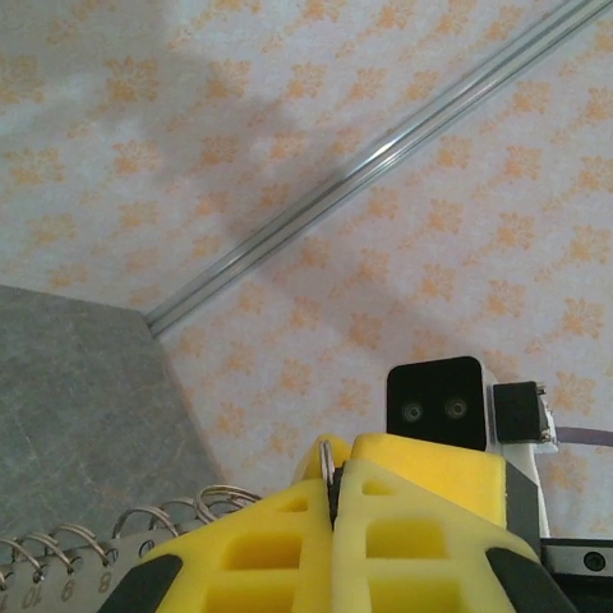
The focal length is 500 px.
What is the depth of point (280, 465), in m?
0.729
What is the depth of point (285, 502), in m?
0.079
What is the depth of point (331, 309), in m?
0.737
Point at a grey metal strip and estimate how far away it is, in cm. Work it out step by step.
Pixel: (540, 38)
Endpoints: (370, 146), (388, 171)
Apparent size = sqrt((388 - 370)^2 + (171 - 146)^2) = 31 px
Real size: about 4.4 cm
Depth = focal length * real size / apparent size = 500 * 4.4 / 31 = 71.0 cm
